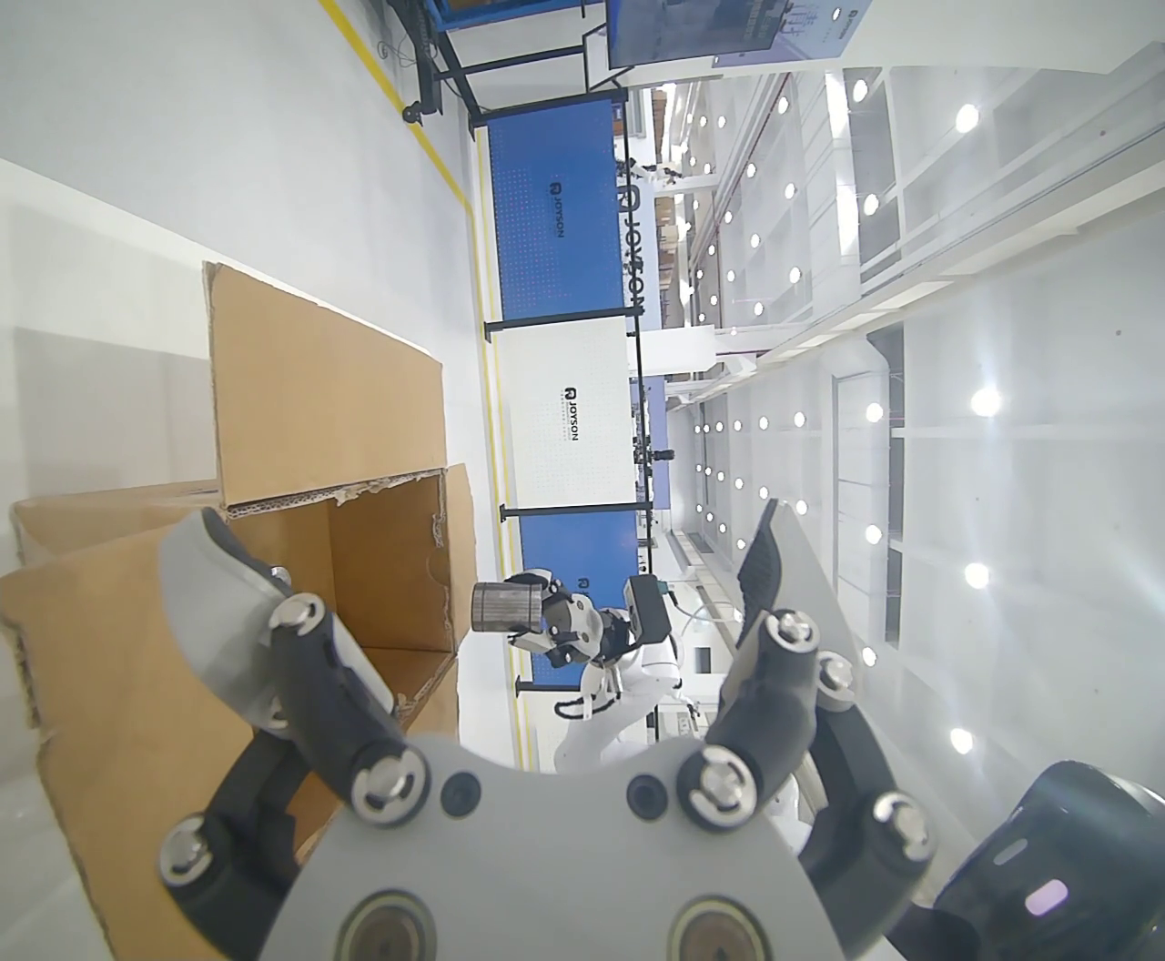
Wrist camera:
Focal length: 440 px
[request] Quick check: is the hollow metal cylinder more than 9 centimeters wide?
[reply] Nope
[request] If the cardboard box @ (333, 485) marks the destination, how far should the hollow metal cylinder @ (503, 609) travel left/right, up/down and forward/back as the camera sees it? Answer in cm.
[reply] left by 9; up by 12; back by 16
